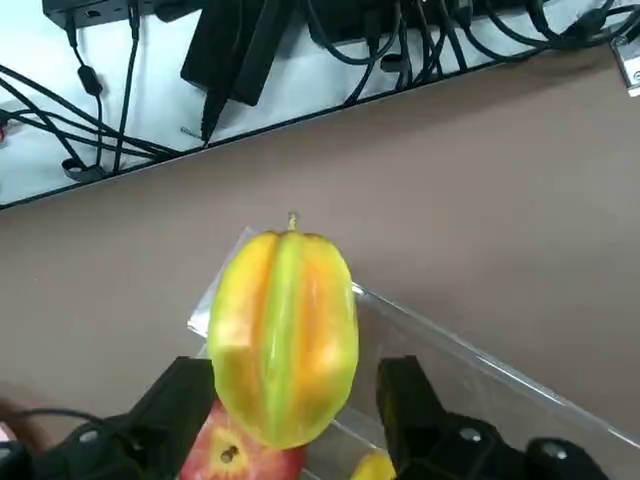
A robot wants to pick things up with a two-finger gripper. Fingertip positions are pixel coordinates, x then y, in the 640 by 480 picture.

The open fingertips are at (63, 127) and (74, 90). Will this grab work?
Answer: No

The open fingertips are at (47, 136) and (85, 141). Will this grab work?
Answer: Yes

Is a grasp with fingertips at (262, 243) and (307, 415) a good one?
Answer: No

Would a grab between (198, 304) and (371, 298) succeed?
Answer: Yes

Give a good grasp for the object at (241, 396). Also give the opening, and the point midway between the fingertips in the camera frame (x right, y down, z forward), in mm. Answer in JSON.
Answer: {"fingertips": [[198, 333], [373, 331]], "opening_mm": 90, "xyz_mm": [-20, 45, 196]}

